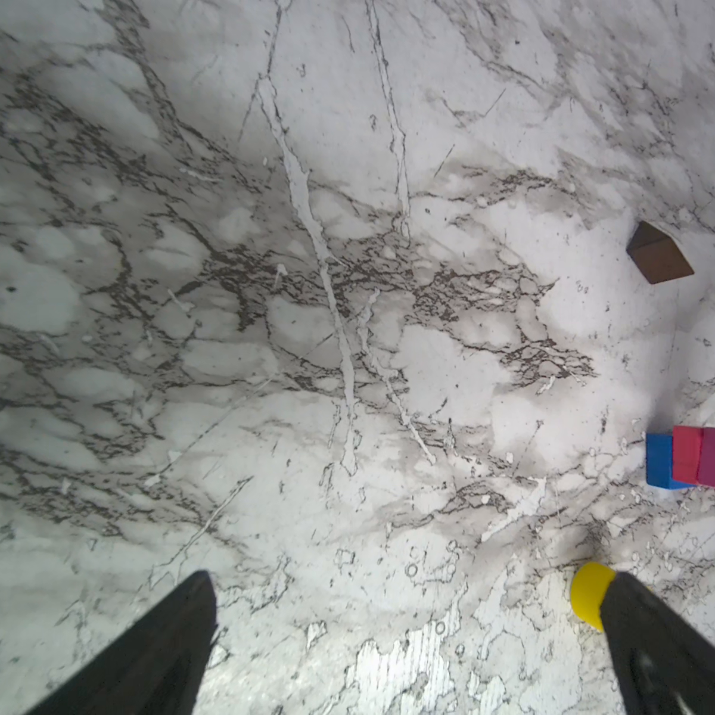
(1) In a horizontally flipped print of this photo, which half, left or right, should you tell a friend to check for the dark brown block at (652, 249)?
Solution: Left
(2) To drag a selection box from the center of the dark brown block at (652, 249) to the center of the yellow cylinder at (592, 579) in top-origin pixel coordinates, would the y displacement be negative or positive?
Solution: Positive
